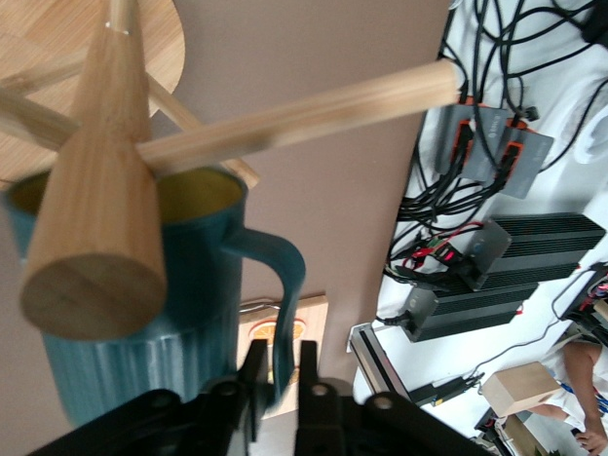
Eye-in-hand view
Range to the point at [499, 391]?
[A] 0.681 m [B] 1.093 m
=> B
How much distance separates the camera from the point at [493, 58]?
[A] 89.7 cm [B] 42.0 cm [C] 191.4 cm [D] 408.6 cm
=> B
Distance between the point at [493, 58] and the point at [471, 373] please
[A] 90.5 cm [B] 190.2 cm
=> A
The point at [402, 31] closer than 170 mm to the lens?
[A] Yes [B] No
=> B
